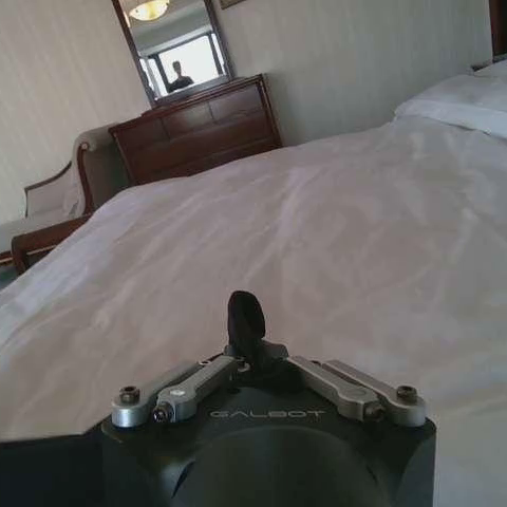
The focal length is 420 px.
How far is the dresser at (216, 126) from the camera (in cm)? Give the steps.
Physical size ≈ 111.6 cm
Edge pixels: (123, 156), (270, 109)
Size in the image = √((270 - 123)² + (156 - 109)²) = 154 px
Depth = focal length · physical size / size in the image = 420 · 111.6 / 154 = 304.4 cm
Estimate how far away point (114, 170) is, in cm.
323.9
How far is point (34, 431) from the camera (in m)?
0.41
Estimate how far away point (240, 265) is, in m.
0.60
